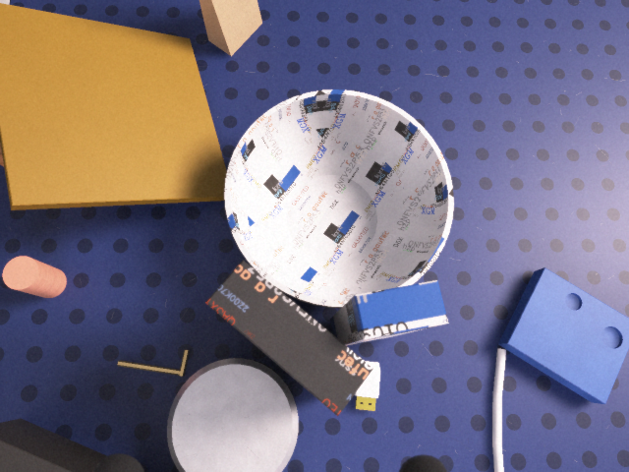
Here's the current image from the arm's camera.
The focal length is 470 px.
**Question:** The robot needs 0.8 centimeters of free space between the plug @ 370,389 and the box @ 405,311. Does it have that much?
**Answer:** yep

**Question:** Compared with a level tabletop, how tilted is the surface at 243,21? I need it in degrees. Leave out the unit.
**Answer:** 80

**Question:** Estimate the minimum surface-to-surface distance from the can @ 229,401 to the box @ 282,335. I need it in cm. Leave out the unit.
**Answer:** 0.6

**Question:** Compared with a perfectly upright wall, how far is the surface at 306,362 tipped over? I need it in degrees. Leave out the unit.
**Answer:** 90

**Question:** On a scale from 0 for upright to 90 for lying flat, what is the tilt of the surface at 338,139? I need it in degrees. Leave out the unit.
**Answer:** 42

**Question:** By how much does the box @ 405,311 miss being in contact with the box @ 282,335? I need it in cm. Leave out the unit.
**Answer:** 0.6

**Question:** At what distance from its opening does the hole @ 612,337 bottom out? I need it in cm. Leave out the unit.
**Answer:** 0.3

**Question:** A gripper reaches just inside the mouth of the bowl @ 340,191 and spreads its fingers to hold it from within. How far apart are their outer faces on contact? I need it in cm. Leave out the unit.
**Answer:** 14.9

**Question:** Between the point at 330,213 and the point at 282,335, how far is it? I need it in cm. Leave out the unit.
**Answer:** 15.9

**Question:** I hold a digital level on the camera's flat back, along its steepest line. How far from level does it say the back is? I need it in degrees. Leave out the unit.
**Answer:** 15

